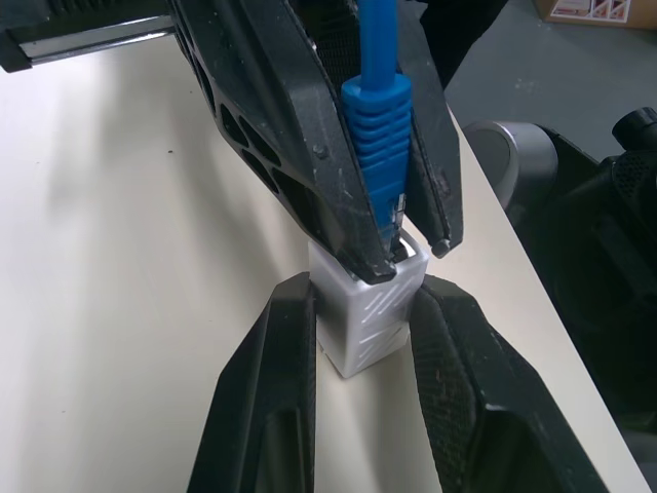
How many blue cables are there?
There is one blue cable.
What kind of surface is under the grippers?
A plain, pale tabletop is under them.
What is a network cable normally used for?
Connecting devices to a network.
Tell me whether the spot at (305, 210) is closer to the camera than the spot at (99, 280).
yes
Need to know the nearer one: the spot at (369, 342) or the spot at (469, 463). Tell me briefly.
It's the spot at (469, 463).
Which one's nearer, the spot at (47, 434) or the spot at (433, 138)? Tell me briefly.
the spot at (433, 138)
